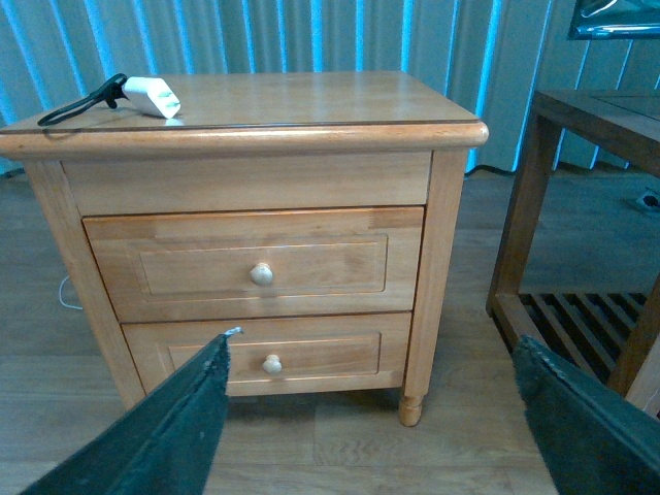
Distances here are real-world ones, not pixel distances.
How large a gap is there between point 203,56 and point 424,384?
4.243 feet

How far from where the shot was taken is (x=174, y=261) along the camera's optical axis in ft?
1.532

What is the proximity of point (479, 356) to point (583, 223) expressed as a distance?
0.805m

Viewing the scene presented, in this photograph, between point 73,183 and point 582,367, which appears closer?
point 73,183

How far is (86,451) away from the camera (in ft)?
0.204

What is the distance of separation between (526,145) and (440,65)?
86.5 centimetres

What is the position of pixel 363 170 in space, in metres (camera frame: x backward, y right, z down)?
(-0.426, 0.034, -0.085)

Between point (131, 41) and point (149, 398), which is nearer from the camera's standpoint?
point (149, 398)

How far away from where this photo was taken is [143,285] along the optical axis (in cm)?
48.1

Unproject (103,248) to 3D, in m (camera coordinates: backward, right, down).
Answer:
(-0.451, -0.251, -0.005)

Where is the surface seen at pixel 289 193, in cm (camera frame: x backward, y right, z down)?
(-43.5, -4.4, -6.2)

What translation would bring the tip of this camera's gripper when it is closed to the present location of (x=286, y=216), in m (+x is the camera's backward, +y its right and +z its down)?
(-0.346, -0.056, -0.062)

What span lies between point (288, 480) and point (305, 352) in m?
0.206

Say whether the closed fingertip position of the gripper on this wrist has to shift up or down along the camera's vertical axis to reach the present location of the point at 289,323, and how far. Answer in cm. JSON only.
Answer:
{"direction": "down", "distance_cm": 6.9}

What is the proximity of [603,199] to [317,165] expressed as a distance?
58.27 inches

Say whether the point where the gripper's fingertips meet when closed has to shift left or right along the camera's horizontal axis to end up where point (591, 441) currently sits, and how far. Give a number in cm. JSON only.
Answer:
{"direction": "right", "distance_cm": 3.9}

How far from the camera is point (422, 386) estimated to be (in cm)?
61.5

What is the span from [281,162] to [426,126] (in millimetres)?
149

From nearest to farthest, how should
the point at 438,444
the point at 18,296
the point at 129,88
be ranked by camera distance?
the point at 129,88 → the point at 438,444 → the point at 18,296

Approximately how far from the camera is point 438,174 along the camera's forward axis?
17.15 inches

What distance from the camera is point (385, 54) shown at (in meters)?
1.418

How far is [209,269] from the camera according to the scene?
0.476 meters

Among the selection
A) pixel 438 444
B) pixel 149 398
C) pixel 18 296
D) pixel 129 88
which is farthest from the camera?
pixel 18 296

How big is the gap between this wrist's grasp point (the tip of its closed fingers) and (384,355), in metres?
0.493

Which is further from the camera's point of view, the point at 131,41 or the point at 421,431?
the point at 131,41

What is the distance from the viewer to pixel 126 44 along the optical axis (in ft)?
4.458

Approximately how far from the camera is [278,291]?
1.637 feet
